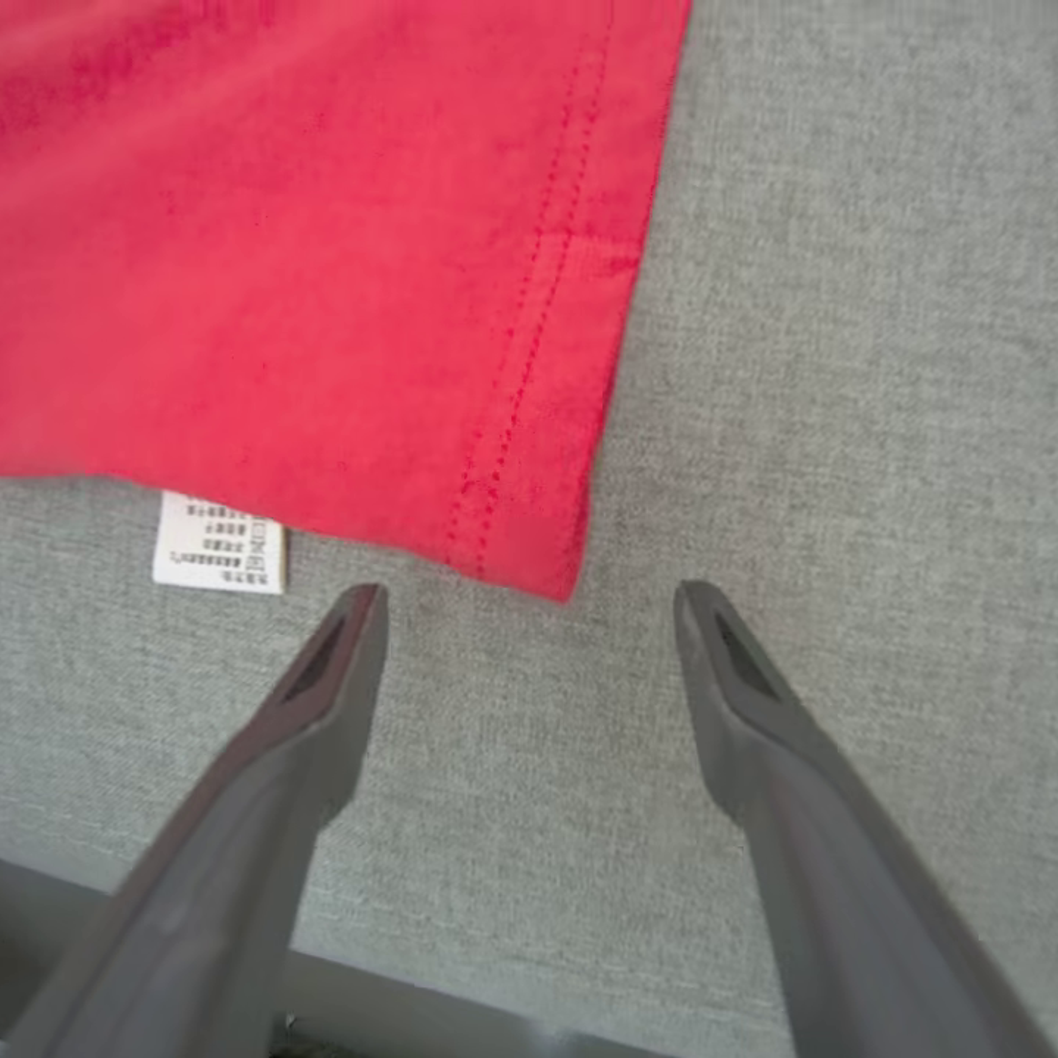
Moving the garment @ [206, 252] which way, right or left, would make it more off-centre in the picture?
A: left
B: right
A
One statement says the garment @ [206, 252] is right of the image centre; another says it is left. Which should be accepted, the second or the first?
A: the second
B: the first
A
